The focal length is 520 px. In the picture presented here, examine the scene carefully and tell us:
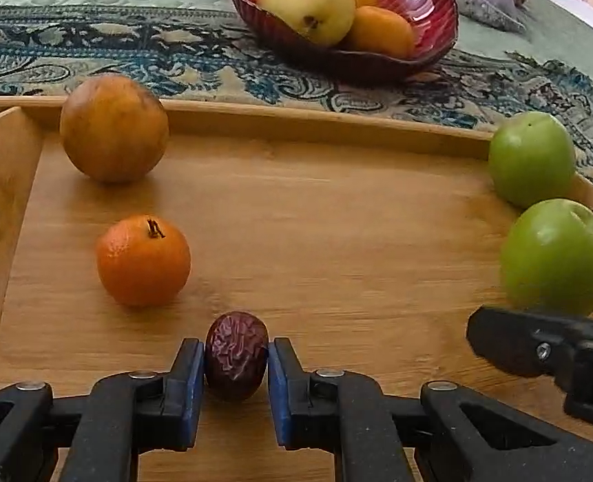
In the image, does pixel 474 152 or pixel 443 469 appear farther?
pixel 474 152

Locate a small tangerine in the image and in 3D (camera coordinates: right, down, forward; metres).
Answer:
(142, 261), at (-0.053, 0.007, 0.172)

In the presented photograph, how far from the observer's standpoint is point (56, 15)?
0.371m

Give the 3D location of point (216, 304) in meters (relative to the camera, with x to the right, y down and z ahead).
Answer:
(-0.031, 0.025, 0.197)

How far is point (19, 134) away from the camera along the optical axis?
0.734 feet

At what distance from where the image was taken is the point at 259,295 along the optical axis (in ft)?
0.676

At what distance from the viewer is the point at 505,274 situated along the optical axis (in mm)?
227

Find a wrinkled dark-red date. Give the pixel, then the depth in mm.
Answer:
(235,354), 144 mm

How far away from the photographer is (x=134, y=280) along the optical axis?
17.2 centimetres

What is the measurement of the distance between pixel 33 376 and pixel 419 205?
0.680 feet

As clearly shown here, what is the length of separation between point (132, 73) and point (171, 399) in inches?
11.09

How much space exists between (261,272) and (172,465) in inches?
3.61

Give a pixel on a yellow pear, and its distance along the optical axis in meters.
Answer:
[306, 5], 0.361 meters

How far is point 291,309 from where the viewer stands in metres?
0.205

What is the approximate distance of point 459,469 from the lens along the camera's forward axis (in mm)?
74

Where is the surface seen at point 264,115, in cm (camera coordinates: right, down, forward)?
(-1.7, -6.9, 27.8)

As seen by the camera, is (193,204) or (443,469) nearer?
(443,469)

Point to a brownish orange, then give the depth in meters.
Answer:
(113, 128), 0.204 meters

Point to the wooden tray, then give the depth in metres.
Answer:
(310,233), 0.239 metres

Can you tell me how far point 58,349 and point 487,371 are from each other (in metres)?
0.170

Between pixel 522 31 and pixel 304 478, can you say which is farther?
pixel 522 31

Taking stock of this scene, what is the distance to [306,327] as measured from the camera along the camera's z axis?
199mm
